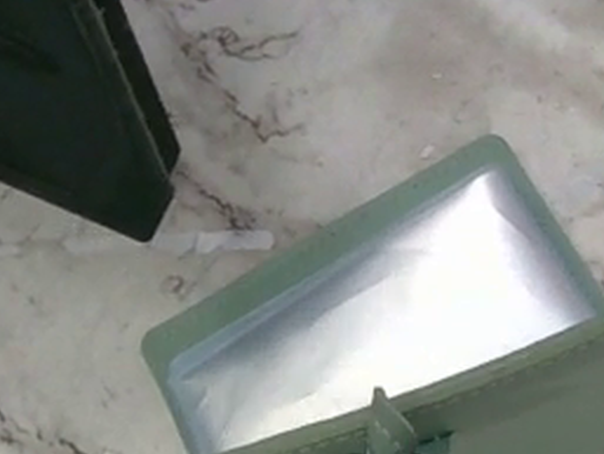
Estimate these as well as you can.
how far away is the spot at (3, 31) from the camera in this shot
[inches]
7.8 in
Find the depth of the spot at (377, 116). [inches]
10.9 in
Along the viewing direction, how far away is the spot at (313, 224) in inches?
10.5 in
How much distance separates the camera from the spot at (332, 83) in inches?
11.3 in
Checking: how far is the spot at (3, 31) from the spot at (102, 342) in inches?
3.9 in
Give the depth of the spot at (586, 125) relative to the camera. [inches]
10.0 in
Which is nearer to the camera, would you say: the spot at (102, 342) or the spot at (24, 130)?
the spot at (24, 130)
